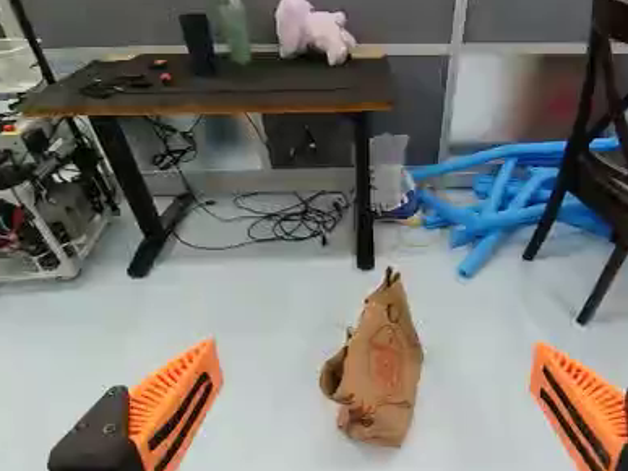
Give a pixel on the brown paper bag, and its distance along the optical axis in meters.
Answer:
(378, 374), 0.916 meters

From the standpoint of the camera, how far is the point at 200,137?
78.05 inches

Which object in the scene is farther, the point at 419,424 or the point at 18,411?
the point at 18,411

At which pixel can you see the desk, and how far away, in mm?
(250, 85), 1342 mm

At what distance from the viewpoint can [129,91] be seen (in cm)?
134.3

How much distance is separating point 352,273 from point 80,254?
107.2cm

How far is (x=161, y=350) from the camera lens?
1.32 m

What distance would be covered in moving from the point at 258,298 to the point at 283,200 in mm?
685

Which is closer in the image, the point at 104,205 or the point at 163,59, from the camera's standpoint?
the point at 163,59

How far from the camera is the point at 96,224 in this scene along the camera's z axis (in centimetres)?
181.7

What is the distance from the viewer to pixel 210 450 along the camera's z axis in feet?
3.33

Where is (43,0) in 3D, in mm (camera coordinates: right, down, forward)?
(-1035, -904, 1765)

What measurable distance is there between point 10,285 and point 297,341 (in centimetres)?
119.6

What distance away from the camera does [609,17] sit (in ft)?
2.94

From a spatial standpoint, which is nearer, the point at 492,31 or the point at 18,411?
the point at 18,411

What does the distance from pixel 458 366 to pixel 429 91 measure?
1.22 metres

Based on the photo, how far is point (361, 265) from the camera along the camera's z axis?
1.53 meters

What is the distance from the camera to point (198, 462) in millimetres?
996

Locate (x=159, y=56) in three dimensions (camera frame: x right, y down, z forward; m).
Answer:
(-0.580, -0.689, 1.693)
